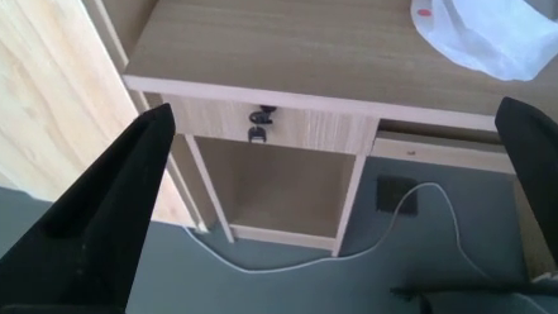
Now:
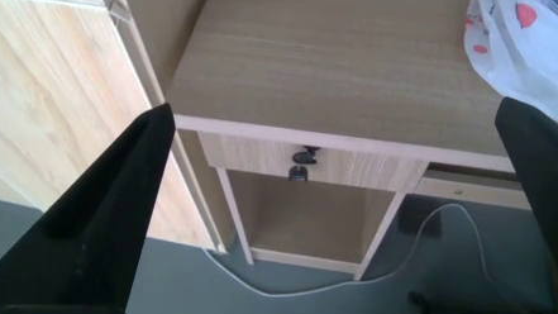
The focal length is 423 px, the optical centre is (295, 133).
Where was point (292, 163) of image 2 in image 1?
[250, 124]
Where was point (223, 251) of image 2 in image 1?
[204, 230]
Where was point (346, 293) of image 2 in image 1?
[325, 269]
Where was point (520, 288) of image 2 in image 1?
[493, 261]
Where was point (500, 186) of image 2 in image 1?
[452, 146]
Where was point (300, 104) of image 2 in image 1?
[255, 66]
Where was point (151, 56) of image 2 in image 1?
[114, 23]
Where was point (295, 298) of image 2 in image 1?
[274, 274]
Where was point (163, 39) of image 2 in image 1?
[128, 10]
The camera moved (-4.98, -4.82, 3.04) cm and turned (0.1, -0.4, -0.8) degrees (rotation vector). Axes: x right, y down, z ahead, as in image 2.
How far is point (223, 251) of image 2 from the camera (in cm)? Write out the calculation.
In image 1: (204, 230)
Lens distortion: small
Without the rotation = (204, 230) rotated by (-0.1, 0.4, 0.8) degrees = (206, 229)
Disparity in y = 229 − 251 = -22 px
Pixels from centre = 229 − 133 = 96 px
Depth = (focal length × move down − pixels from centre × move ahead) ÷ disparity = (423 × (-4.82) − 96 × 3.04) ÷ (-22) = (-2038.86 − 291.84) ÷ (-22) = -2330.7 ÷ (-22) = 105.9 cm
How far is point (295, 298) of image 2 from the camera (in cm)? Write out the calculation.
In image 1: (274, 274)
Lens distortion: small
Without the rotation = (274, 274) rotated by (-0.1, 0.4, 0.8) degrees = (275, 274)
Disparity in y = 274 − 298 = -24 px
Pixels from centre = 274 − 133 = 141 px
Depth = (focal length × move down − pixels from centre × move ahead) ÷ disparity = (423 × (-4.82) − 141 × 3.04) ÷ (-24) = (-2038.86 − 428.64) ÷ (-24) = -2467.5 ÷ (-24) = 102.8 cm
